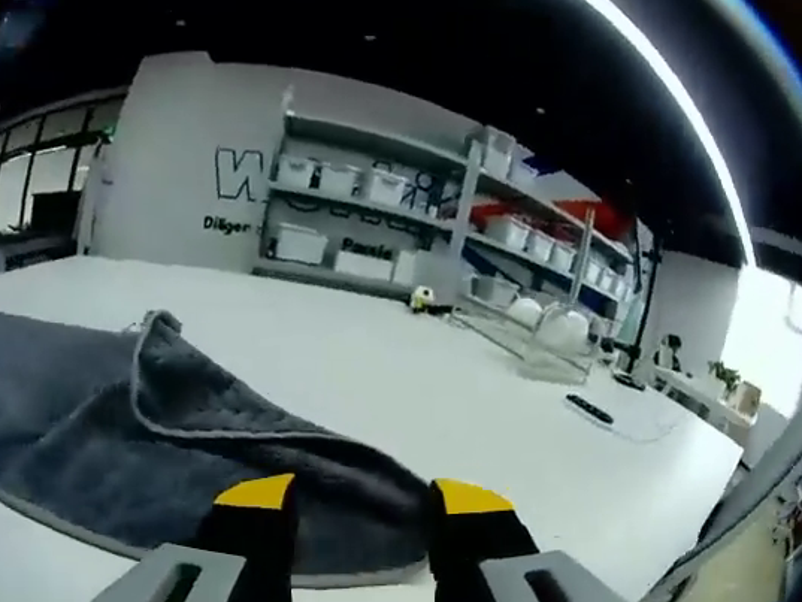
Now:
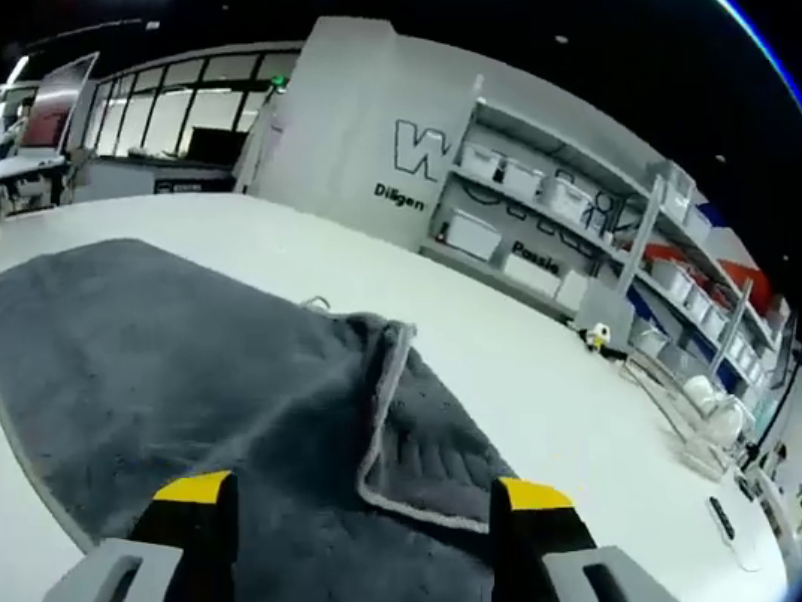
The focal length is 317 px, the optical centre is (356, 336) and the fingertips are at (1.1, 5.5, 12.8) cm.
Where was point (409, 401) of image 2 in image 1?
[162, 355]
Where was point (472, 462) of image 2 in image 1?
[226, 395]
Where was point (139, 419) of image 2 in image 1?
[16, 426]
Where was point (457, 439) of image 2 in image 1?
[210, 379]
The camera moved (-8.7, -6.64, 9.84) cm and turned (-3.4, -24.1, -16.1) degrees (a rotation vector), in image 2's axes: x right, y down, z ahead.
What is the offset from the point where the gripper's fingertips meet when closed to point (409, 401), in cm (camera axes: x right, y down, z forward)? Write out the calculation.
Match in image 1: (162, 355)
Lens distortion: too large to triangulate
Depth ≈ 18.2 cm
Right of the camera = (x - centre x) · depth / focal length = (409 - 356) · 18.2 / 317 = 3.0 cm
Down from the camera = (y - centre y) · depth / focal length = (401 - 336) · 18.2 / 317 = 3.7 cm
Offset = (right, down, depth) - fingertips = (3.0, 3.7, 18.2) - (1.1, 5.5, 12.8) = (1.9, -1.8, 5.4) cm
Between the fingers? no
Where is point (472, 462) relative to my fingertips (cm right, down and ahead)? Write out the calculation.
Match in image 1: (226, 395)
Lens distortion: too large to triangulate
Depth ≈ 18.9 cm
Right of the camera ≈ 7.7 cm
Down from the camera ≈ 8.4 cm
Offset = (right, down, depth) - fingertips = (7.7, 8.4, 18.9) - (1.1, 5.5, 12.8) = (6.6, 2.9, 6.1) cm
Between the fingers? no
